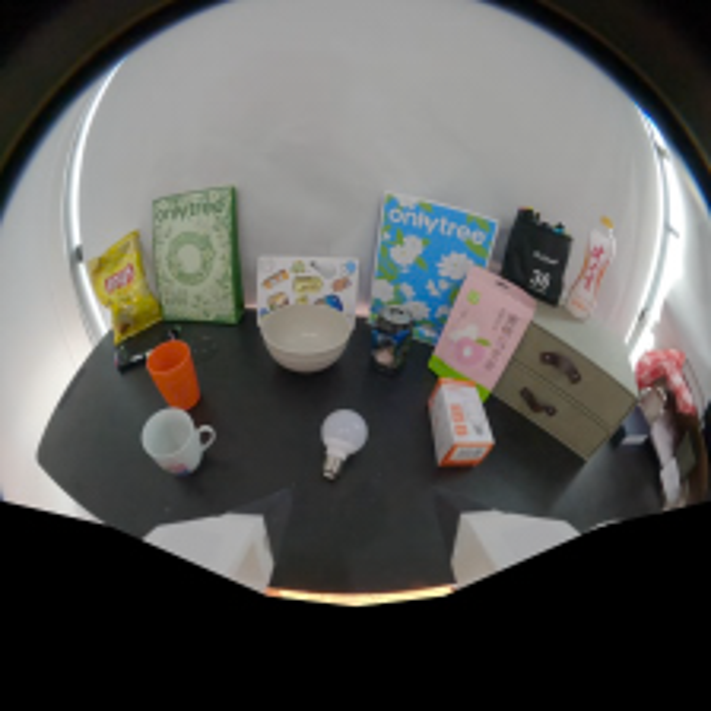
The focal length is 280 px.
[request] i need the depth for the surface at (490, 544)
I need it in inches.
[reply] Approximately 2.9 inches.
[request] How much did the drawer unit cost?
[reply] The photo can't tell me what the drawer unit cost.
[request] is the light bulb at pixel (341, 436) more distant from the lens than the beige bowl at pixel (306, 334)
Yes or no?
[reply] no
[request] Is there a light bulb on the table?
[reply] Yes, a white light bulb is lying on the table.
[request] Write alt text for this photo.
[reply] A fisheye view of a dark table holding cups, a bowl, a bulb, packages and a small drawer unit against a pale wall.
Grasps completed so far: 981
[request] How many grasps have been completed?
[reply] So far, 981 grasps have been completed.
